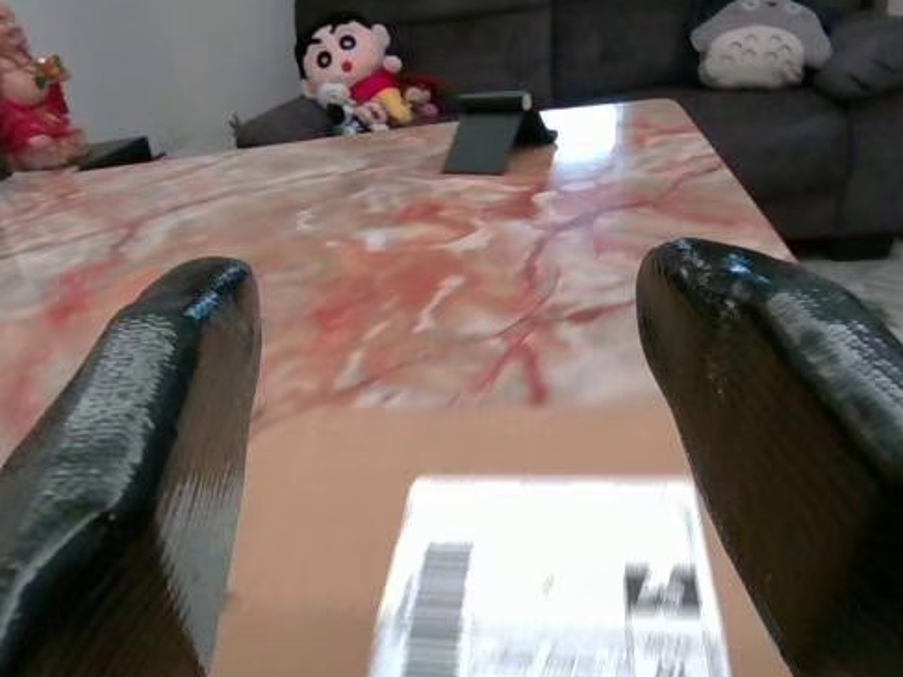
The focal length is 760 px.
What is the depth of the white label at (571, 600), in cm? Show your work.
Actual size ~ 9.9 cm
Endpoints: (382, 600), (714, 600)
Size in the image = 714 - 382 = 332 px
Depth = focal length * actual size / size in the image = 760 * 9.9 / 332 = 22.7 cm
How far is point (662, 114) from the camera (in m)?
0.798
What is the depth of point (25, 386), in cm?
45.2
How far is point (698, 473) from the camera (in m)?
0.088
